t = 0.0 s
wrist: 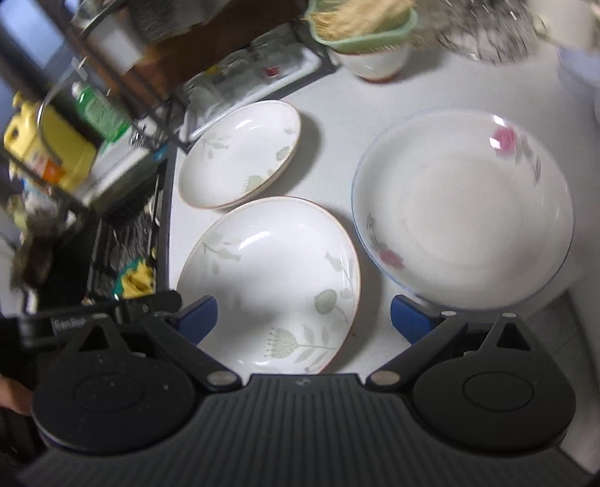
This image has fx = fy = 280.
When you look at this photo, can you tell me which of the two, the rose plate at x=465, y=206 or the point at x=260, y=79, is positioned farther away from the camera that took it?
point at x=260, y=79
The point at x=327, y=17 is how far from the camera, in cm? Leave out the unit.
28.7
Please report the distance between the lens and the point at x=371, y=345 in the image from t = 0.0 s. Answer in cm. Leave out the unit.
20.5
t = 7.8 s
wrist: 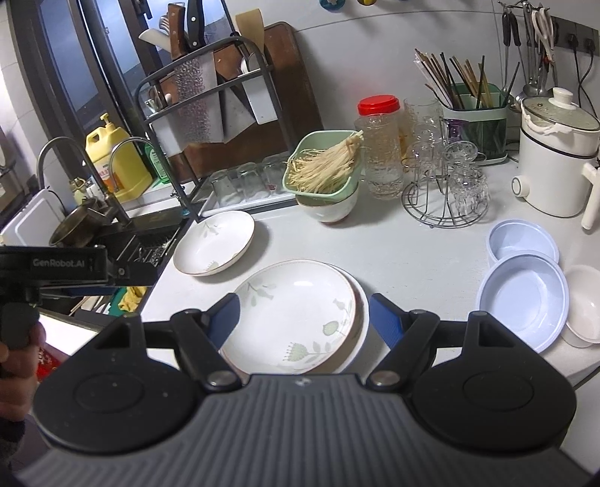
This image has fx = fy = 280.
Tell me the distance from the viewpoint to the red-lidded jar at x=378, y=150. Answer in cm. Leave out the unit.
46.6
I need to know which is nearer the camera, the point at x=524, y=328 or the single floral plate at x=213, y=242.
point at x=524, y=328
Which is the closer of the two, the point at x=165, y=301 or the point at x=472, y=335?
point at x=472, y=335
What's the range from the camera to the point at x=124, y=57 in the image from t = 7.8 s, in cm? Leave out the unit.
67.3
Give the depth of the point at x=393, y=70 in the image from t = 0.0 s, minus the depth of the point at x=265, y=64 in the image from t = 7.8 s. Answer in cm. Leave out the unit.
-10.6
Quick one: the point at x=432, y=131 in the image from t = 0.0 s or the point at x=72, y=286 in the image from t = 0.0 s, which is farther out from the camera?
point at x=72, y=286 in the image from t = 0.0 s
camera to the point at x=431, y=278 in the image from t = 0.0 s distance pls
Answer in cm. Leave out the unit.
20.4
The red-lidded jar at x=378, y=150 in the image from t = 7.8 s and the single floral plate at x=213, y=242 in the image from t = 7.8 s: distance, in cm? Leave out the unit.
38.2
